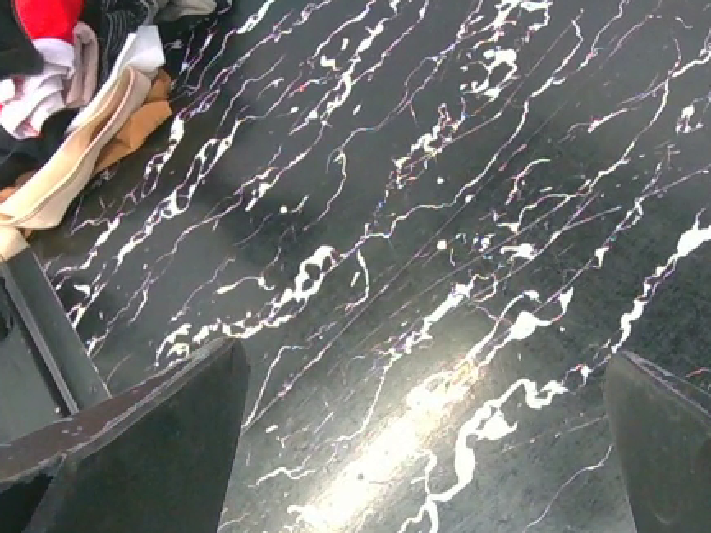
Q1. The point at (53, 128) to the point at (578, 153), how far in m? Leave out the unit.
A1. 0.437

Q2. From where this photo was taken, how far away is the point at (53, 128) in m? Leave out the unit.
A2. 0.576

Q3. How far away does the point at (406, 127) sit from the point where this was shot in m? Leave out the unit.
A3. 0.470

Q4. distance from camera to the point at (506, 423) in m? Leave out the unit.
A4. 0.359

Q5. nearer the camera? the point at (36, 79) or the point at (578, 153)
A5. point at (578, 153)

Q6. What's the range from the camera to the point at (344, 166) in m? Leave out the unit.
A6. 0.485

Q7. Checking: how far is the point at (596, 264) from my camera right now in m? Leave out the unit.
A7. 0.367

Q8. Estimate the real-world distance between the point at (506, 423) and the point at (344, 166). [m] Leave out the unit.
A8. 0.227

